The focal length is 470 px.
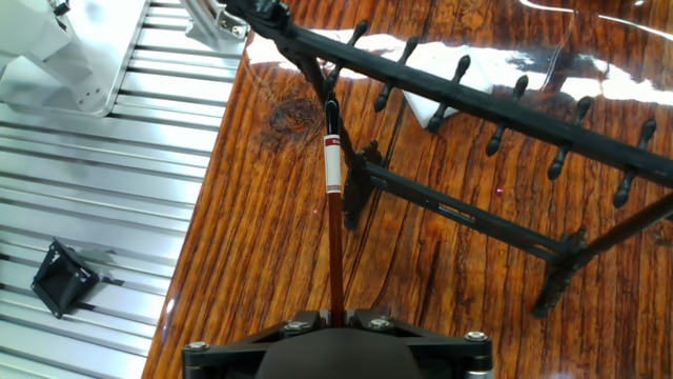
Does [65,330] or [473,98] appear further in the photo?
[65,330]

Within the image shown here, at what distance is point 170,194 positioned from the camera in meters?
0.680

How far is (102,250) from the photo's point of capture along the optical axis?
2.204ft

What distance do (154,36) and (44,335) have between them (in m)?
0.474

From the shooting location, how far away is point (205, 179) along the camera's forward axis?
677 millimetres

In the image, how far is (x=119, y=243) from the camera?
0.670m

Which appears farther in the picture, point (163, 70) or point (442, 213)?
point (163, 70)

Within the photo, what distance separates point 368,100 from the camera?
672 millimetres

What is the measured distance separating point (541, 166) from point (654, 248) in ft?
0.514

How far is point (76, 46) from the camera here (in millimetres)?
707

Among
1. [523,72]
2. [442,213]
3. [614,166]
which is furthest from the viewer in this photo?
[523,72]

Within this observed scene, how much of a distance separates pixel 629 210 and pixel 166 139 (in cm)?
62.8

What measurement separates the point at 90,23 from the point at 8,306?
461 millimetres

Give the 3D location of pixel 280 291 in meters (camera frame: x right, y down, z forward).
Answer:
(-0.078, 0.122, 0.613)

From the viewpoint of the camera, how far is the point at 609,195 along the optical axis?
581 millimetres

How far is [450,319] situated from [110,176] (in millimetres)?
521

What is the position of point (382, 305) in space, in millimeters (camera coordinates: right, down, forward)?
(51, 135, 587)

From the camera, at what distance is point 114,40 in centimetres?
76.9

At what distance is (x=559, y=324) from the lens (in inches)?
21.58

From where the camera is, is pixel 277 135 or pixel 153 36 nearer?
pixel 277 135

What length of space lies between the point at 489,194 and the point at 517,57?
0.200 meters

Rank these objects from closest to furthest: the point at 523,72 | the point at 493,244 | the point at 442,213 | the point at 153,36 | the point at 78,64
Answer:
the point at 442,213, the point at 493,244, the point at 523,72, the point at 78,64, the point at 153,36

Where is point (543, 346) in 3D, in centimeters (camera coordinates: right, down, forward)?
(23.1, 17.2, 54.5)
